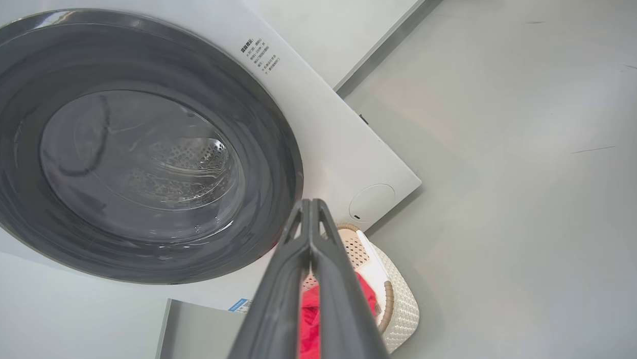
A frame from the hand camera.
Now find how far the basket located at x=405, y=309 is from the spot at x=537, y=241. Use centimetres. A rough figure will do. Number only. 24
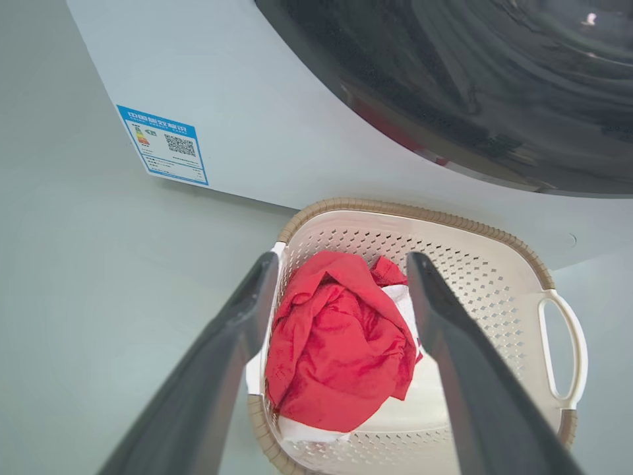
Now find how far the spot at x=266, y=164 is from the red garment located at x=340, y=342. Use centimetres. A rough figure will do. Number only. 20
